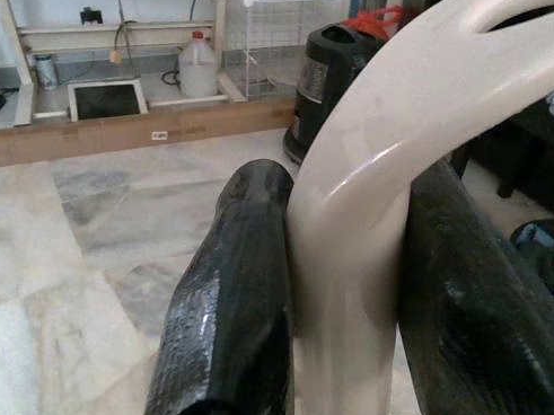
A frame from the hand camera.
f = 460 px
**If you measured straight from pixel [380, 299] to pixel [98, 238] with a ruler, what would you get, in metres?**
1.152 metres.

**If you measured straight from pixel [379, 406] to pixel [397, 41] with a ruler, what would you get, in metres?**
0.076 metres.

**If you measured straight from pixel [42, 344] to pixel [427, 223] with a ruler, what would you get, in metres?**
0.988 metres.

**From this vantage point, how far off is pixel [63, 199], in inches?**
48.9 inches.

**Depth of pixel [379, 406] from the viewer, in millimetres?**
100 millimetres.

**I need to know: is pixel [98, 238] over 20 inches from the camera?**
Yep.

